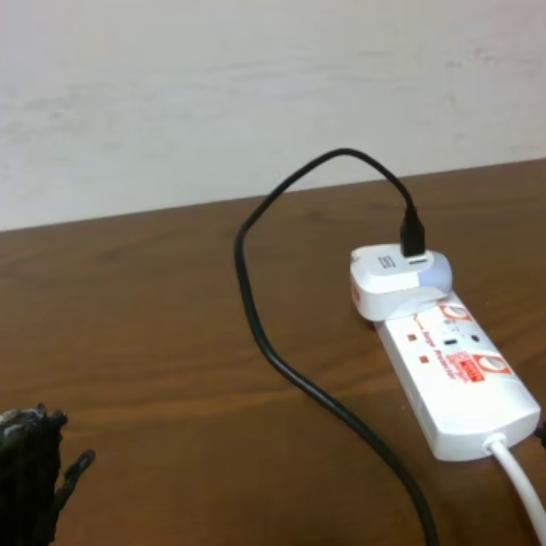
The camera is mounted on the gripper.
Prompt: Judging by the camera image, is 'the gripper is not to the right of the adapter at pixel column 398, row 284' false or true?
Response: true

Prompt: Measuring the gap starting at the gripper and ending at the adapter at pixel column 398, row 284, which direction would the ruler point, from the camera's view, right or left?
Response: right

